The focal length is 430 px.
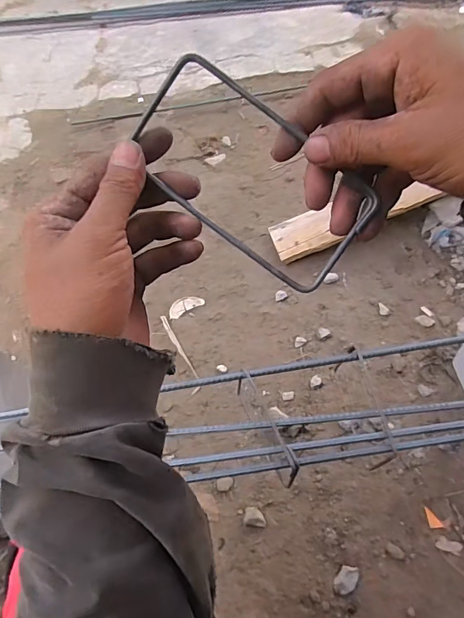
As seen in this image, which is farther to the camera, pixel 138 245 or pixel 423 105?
pixel 138 245

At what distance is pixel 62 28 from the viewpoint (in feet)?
5.195

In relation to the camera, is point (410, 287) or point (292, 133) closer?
point (292, 133)

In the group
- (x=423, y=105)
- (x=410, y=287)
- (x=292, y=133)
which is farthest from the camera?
(x=410, y=287)

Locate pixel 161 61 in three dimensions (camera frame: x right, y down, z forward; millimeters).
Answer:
(-225, -792, 1366)

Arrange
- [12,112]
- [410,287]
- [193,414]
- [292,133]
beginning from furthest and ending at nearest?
1. [12,112]
2. [410,287]
3. [193,414]
4. [292,133]

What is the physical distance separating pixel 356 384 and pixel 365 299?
7.51 inches

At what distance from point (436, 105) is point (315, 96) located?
6.8 cm

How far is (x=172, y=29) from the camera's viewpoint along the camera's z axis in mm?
1517

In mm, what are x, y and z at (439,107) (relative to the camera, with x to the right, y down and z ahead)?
(93, -90, 190)

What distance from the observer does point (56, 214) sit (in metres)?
0.239

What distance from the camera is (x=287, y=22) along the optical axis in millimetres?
1546

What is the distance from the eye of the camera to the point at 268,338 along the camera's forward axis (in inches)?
32.23

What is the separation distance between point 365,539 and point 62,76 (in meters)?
1.552

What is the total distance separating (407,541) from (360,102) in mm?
616

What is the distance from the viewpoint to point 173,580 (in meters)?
0.245

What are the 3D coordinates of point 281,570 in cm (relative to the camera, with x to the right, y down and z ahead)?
(7.1, 37.4, 61.0)

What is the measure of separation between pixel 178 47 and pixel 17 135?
614 mm

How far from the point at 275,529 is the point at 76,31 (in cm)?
176.2

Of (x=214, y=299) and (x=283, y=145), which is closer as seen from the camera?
(x=283, y=145)

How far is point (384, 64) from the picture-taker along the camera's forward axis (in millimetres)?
208

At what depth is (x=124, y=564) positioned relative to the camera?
8.68 inches

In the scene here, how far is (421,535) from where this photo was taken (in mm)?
617
